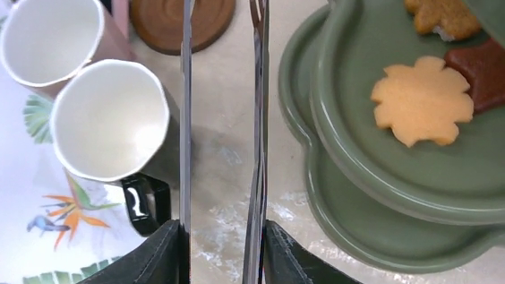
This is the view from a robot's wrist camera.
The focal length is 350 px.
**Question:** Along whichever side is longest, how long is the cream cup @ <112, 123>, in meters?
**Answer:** 0.102 meters

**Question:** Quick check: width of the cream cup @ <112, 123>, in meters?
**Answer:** 0.071 meters

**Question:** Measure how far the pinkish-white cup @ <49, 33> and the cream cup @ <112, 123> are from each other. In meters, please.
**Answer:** 0.095 meters

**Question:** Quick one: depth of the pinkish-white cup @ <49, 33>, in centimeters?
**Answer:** 27.2 centimeters

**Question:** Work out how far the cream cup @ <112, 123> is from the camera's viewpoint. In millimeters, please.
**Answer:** 251 millimeters

